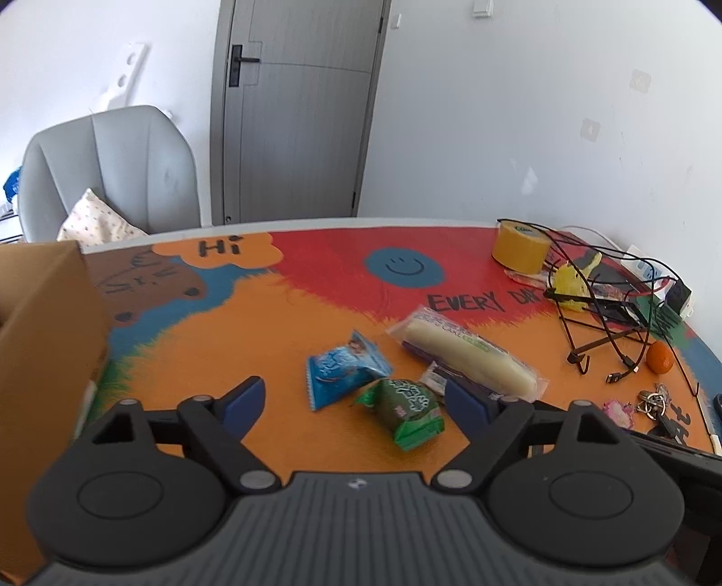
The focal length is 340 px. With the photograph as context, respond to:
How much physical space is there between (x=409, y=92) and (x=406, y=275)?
1.332 m

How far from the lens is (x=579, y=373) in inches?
11.05

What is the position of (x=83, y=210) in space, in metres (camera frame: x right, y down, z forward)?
(-0.612, -0.204, 0.547)

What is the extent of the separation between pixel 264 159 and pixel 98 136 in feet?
3.860

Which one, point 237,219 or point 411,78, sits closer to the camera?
point 411,78

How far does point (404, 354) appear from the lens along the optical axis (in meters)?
0.276

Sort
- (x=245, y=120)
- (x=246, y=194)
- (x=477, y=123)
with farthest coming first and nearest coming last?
(x=246, y=194)
(x=245, y=120)
(x=477, y=123)

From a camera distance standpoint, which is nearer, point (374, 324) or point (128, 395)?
point (128, 395)

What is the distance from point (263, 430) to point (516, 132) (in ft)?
3.322

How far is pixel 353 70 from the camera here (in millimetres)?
1515

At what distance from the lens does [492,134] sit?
3.025 ft

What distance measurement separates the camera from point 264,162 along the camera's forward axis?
168.7cm

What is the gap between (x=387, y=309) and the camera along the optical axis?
1.063 ft

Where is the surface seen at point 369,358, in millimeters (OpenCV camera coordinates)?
(9, 38, 223)

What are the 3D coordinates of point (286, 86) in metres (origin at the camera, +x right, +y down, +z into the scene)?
(-0.361, -1.121, 1.462)

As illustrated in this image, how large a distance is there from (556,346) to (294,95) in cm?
173.6

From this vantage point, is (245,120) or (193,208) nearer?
(193,208)

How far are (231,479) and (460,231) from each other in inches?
20.56

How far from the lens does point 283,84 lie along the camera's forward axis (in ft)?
4.751

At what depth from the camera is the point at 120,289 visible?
0.949 feet

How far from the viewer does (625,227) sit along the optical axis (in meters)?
0.563

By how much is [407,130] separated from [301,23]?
2.725ft

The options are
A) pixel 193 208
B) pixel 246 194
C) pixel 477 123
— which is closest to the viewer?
pixel 193 208
